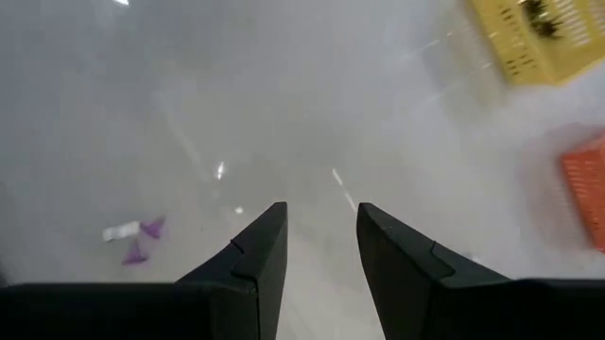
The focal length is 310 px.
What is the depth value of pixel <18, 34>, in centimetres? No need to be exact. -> Roughly 29 centimetres.
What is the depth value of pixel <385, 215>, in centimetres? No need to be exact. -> Roughly 9 centimetres.
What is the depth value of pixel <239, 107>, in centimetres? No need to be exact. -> Roughly 31 centimetres.
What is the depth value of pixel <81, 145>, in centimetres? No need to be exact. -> Roughly 29 centimetres.
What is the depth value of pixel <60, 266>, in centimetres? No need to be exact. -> Roughly 29 centimetres.
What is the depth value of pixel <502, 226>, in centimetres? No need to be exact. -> Roughly 35 centimetres.
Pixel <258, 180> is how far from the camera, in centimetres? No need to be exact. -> Approximately 31 centimetres.
